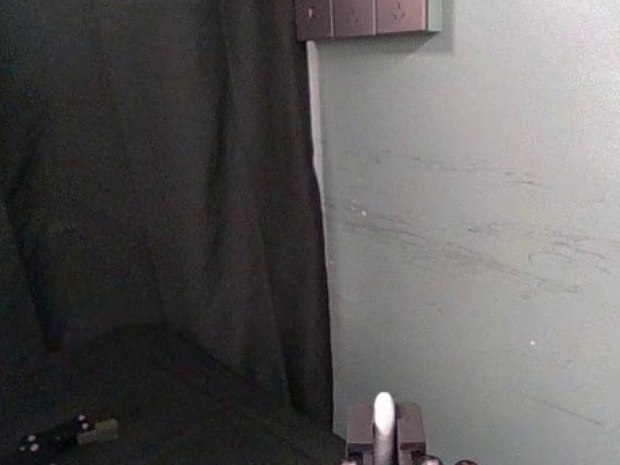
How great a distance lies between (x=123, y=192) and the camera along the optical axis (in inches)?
34.92

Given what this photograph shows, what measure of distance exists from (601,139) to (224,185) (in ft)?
1.971

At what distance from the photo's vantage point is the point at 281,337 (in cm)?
106.0

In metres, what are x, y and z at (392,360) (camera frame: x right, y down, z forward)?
(0.152, 0.234, 0.973)

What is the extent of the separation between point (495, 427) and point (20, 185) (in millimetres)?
818

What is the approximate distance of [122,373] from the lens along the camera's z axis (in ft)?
2.692

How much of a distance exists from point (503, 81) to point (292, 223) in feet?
1.477

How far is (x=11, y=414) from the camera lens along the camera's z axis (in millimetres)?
748

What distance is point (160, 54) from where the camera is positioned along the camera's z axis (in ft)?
2.769

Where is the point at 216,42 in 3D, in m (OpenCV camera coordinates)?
(-0.152, -0.311, 0.874)

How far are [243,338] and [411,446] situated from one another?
3.057 ft

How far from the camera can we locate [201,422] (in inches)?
27.49

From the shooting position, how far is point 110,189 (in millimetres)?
875

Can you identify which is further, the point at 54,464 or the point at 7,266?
the point at 7,266

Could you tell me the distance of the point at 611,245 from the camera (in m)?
0.642

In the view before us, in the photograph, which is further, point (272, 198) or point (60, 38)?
point (272, 198)

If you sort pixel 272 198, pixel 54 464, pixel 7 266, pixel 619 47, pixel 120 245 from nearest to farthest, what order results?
pixel 54 464
pixel 619 47
pixel 7 266
pixel 120 245
pixel 272 198

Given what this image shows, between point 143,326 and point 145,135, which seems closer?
point 145,135

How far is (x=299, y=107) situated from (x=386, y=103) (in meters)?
0.167

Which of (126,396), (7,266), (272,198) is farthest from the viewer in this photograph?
(272,198)

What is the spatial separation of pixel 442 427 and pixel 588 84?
2.025ft

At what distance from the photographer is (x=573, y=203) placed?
663mm

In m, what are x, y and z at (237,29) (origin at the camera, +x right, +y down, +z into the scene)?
(-0.120, -0.335, 0.877)
